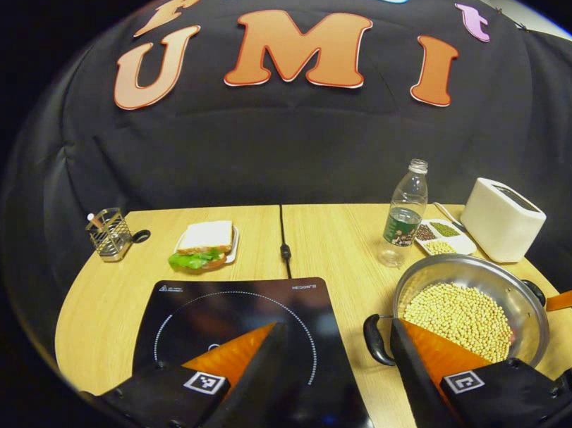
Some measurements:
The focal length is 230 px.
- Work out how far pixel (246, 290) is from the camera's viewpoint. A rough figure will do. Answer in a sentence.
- The camera sees pixel (246, 290) at a depth of 12 in.
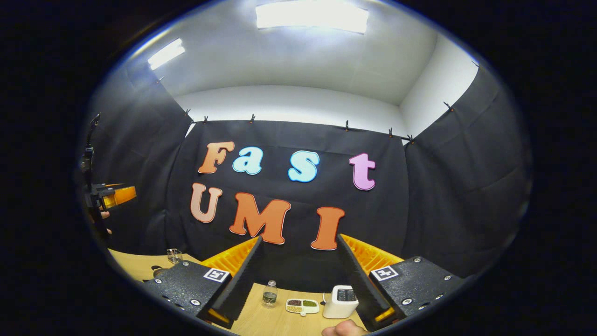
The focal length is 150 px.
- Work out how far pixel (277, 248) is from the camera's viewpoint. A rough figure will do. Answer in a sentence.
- The camera sees pixel (277, 248) at a depth of 30 in.
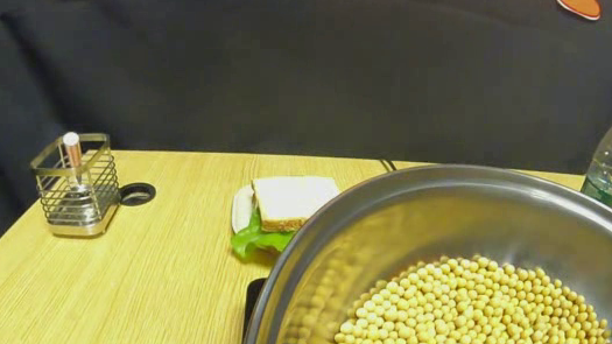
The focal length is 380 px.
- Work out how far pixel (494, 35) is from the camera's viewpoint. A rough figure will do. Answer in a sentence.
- The camera sees pixel (494, 35) at a depth of 21 in.
